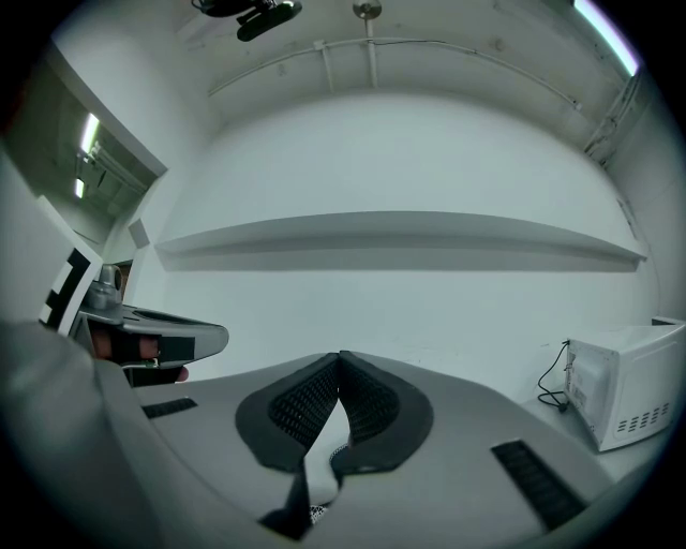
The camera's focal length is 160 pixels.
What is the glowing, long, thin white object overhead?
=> A ceiling light
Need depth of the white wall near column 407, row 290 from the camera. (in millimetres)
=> 535
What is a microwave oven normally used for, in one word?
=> Heating
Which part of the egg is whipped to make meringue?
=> The egg white
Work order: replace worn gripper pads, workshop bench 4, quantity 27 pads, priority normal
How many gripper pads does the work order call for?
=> 27 pads
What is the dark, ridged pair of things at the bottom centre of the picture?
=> They are the fingertips of your gripper.
